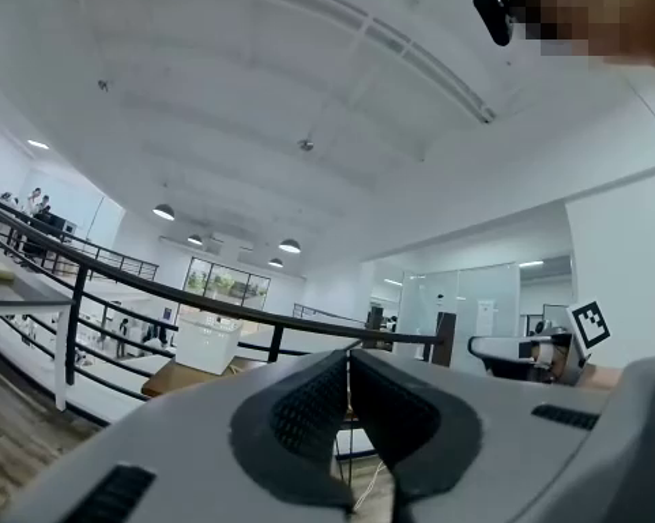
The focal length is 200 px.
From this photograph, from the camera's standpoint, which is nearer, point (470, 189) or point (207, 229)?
point (470, 189)

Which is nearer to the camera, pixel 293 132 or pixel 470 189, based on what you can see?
pixel 470 189

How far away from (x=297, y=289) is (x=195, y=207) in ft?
14.53

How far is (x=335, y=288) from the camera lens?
17.565 feet

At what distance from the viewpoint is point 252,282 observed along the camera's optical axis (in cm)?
707.9

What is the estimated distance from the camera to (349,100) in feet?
7.32

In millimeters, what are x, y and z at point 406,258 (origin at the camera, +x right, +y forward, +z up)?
(1973, 4918, 76)

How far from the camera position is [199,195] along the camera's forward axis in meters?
5.28

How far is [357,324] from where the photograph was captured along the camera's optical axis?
3.21 meters

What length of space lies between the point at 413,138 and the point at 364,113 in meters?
0.81

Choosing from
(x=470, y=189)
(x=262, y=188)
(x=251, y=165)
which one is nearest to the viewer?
(x=470, y=189)

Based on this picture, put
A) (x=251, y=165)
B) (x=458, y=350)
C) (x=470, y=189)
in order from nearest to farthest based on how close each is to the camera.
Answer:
(x=470, y=189) < (x=458, y=350) < (x=251, y=165)

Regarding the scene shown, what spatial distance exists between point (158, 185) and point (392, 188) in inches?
243.69

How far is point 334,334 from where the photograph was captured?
146.1 centimetres

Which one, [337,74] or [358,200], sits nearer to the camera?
[337,74]

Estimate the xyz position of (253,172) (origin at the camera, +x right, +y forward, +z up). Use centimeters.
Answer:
(-165.8, 425.0, 196.3)

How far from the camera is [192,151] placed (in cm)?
375.3

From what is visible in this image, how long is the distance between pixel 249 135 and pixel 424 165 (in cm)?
299.2

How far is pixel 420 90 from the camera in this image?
1.82m

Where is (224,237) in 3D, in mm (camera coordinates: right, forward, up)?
(-3557, 6716, 790)

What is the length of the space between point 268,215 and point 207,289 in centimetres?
339.6

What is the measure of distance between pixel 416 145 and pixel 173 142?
474.2cm

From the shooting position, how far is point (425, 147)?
267.3 cm
